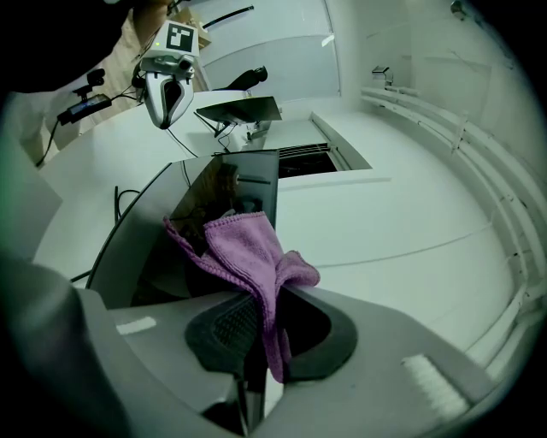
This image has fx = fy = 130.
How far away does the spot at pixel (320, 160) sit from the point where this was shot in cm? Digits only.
145.5

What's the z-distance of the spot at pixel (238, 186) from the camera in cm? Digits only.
22.8

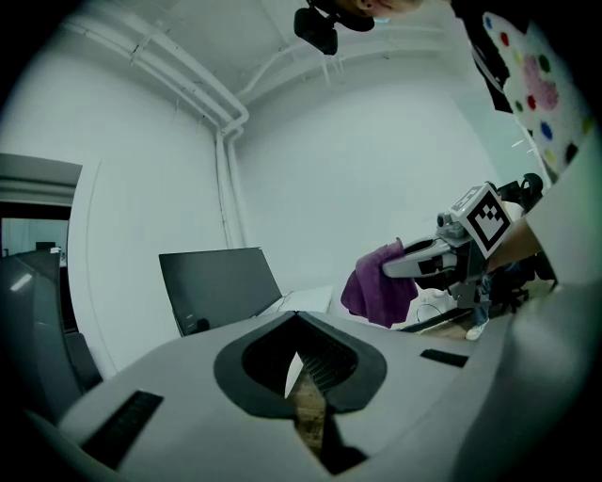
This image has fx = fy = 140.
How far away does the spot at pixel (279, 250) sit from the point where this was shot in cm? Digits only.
140.3

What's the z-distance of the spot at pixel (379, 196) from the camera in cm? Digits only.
114.6

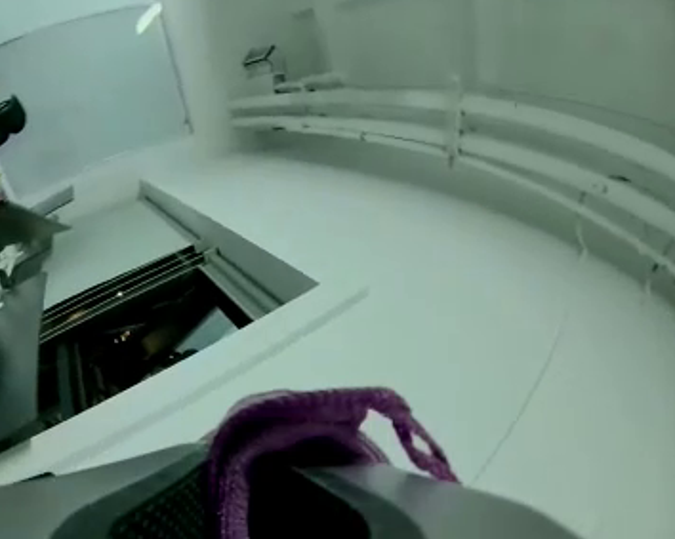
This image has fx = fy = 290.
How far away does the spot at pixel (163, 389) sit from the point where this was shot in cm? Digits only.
51.6

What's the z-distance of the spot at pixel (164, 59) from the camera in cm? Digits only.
191.1

